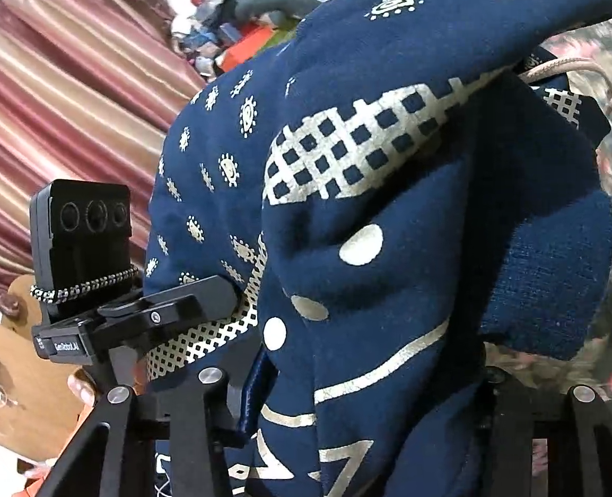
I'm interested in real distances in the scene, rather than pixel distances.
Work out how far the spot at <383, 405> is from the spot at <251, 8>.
168 centimeters.
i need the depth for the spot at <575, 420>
5 centimeters.
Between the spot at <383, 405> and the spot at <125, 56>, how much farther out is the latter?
137 centimeters.
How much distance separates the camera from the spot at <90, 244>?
17 centimeters.
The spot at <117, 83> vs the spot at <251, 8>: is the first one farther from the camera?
Yes.
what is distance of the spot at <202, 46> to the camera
153 centimeters.
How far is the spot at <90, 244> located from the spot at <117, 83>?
185 centimeters.
